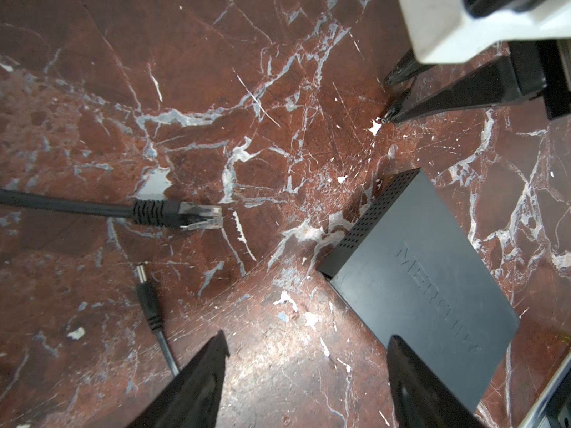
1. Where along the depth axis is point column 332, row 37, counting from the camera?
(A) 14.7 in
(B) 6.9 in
B
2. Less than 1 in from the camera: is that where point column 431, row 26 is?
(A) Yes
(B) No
B
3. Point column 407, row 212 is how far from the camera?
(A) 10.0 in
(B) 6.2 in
B
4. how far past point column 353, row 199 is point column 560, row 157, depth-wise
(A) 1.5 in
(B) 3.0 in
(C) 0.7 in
B
